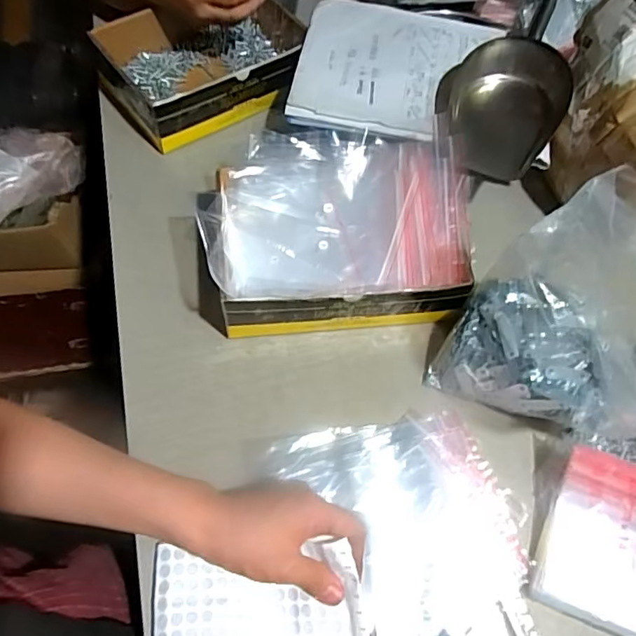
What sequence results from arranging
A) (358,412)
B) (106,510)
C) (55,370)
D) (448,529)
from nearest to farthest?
(106,510) < (448,529) < (358,412) < (55,370)

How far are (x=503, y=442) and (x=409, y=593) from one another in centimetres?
16.8

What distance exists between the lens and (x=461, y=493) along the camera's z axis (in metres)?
0.482

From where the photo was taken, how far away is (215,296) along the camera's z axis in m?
0.572

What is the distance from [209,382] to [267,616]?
0.216 meters

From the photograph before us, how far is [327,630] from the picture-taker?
41.7 cm

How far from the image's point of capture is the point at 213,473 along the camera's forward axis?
0.485 m

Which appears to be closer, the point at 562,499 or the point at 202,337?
the point at 562,499

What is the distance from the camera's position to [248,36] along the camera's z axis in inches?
30.39

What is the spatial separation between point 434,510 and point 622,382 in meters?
0.213

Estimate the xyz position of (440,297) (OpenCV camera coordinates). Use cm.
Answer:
(12.3, -2.1, 52.8)

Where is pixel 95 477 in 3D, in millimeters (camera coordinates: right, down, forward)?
(-161, 115, 380)

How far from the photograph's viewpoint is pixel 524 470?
19.77 inches

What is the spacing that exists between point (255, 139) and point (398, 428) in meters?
0.341

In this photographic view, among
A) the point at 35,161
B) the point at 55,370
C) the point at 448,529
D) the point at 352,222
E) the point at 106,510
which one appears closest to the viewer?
the point at 106,510

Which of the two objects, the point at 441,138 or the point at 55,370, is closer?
the point at 441,138

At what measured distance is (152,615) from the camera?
41.6cm

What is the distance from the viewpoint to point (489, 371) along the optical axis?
19.99 inches

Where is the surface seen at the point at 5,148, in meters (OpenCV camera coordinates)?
(-0.576, -0.312, 0.971)

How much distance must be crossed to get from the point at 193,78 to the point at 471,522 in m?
0.678

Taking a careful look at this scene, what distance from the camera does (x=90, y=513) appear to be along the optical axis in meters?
0.383

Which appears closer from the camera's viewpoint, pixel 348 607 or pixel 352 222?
pixel 348 607

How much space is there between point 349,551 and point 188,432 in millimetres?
189
